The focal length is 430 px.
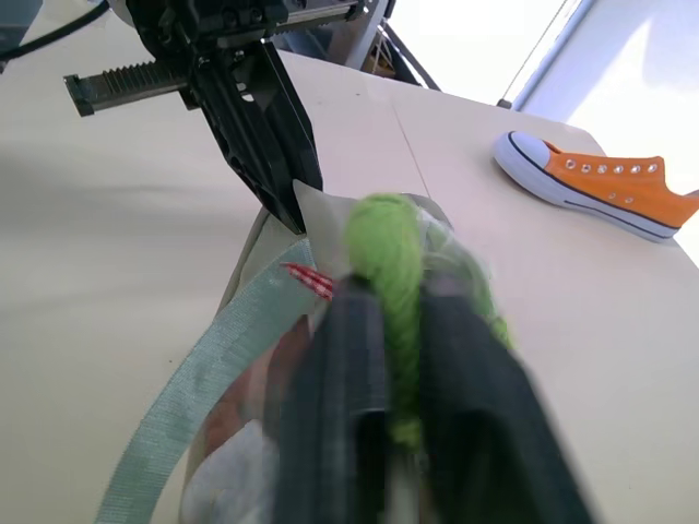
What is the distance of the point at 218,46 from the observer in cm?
14.5

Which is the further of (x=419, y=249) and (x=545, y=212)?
(x=545, y=212)

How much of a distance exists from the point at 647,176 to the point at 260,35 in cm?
54.1

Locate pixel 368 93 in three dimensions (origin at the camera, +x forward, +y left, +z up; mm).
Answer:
(595, -35, 233)

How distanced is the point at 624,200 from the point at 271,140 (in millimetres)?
541

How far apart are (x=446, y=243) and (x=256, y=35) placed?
0.332 feet

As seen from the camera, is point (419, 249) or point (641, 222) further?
point (641, 222)

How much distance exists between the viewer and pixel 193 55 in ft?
0.482

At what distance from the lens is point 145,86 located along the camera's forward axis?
0.160 meters

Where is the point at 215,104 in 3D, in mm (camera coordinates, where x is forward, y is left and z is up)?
(153, 45, 56)

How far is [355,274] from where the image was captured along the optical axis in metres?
0.081

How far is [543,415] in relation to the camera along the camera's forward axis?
0.062 meters

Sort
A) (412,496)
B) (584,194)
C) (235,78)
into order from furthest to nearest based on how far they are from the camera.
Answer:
(584,194)
(235,78)
(412,496)

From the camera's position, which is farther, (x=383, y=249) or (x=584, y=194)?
(x=584, y=194)

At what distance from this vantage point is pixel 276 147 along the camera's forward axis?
154 mm

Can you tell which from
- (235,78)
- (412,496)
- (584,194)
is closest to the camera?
(412,496)

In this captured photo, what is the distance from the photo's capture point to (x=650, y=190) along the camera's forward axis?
1.718 feet

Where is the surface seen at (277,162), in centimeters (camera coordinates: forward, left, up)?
(15.3, 2.3, 3.5)

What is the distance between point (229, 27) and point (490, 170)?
48.3 centimetres

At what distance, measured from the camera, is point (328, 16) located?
0.164 m

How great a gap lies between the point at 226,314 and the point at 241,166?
58 millimetres

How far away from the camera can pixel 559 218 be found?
537mm
